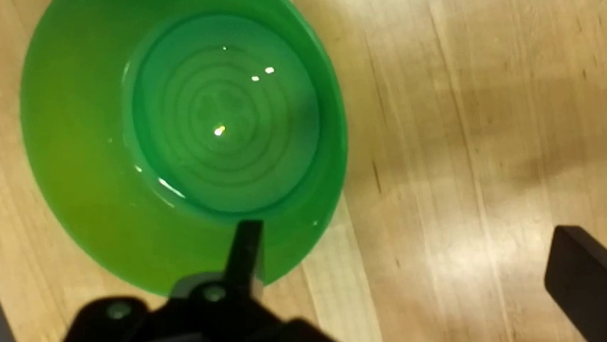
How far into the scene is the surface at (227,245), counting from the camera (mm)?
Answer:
213
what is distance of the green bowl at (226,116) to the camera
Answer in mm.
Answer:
225
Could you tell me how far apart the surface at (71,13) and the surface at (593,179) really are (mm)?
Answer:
199
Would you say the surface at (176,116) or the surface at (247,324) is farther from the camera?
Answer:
surface at (176,116)
